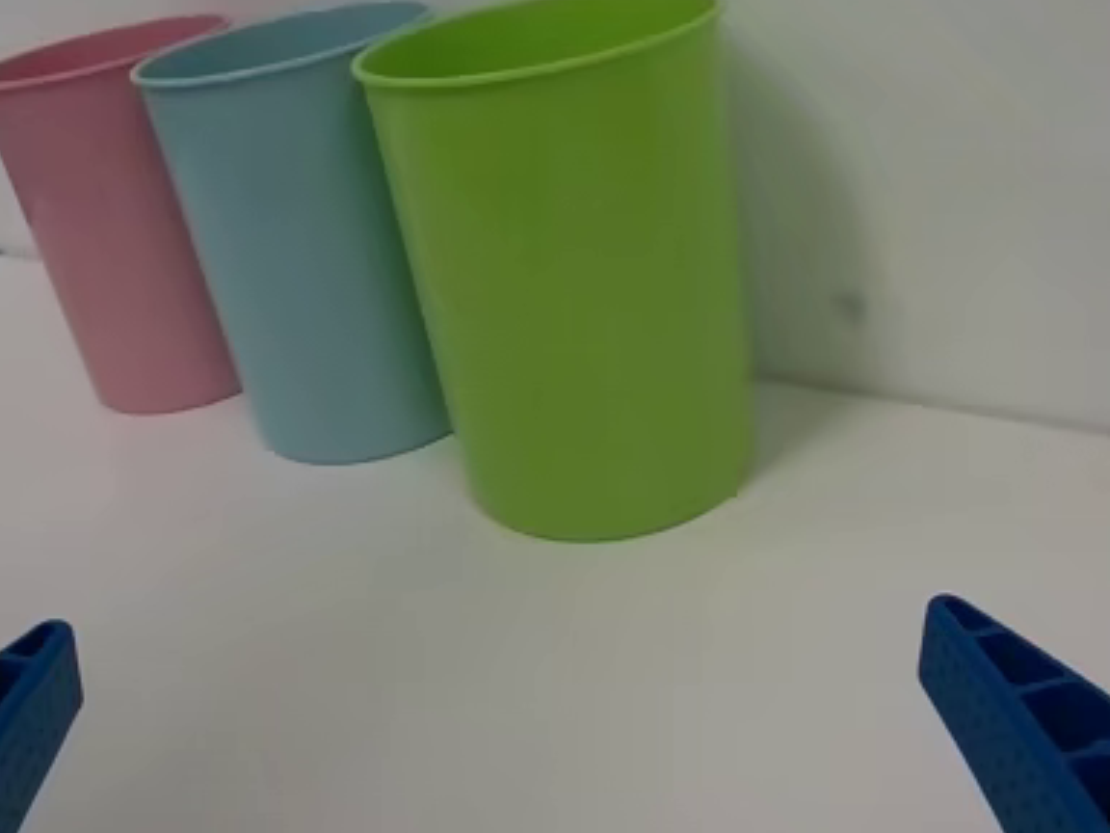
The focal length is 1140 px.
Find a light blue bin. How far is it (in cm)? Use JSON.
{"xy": [276, 169], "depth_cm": 55.9}
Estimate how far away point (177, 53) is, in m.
0.648
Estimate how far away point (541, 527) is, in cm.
53.4
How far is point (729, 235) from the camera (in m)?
0.507
